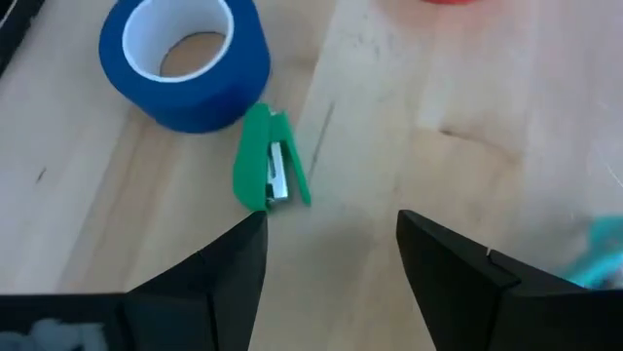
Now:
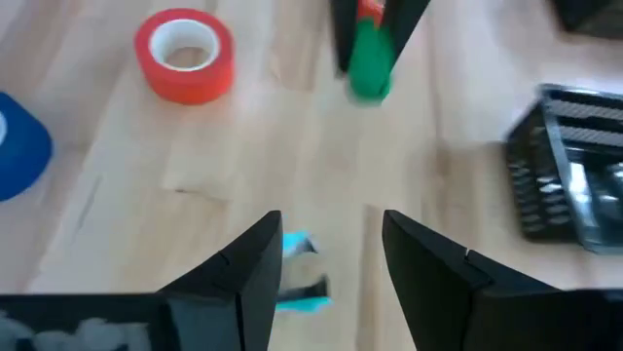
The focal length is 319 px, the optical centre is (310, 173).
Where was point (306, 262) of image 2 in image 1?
out of view
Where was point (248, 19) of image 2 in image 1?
out of view
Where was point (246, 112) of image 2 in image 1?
[533, 16]
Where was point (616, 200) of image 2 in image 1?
out of view
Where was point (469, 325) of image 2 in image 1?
on the gripper
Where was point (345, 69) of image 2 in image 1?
out of view
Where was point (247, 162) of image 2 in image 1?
[543, 93]
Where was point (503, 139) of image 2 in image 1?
out of view
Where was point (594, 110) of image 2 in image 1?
out of view
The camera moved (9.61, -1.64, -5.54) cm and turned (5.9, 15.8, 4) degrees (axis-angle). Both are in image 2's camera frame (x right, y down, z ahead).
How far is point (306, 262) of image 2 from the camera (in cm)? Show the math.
In image 1: out of view, so can't triangulate
Depth ≈ 19.3 cm
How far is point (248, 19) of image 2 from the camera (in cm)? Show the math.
In image 1: out of view, so can't triangulate
Depth ≈ 25.2 cm
